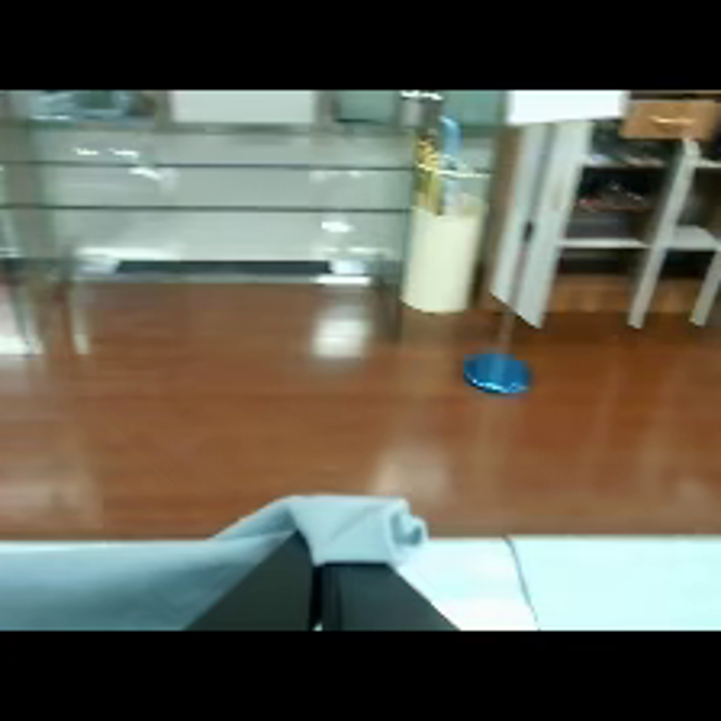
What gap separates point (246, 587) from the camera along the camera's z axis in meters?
0.15

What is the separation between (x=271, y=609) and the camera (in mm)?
138

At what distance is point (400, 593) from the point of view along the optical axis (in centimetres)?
14.9

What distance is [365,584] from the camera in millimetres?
152
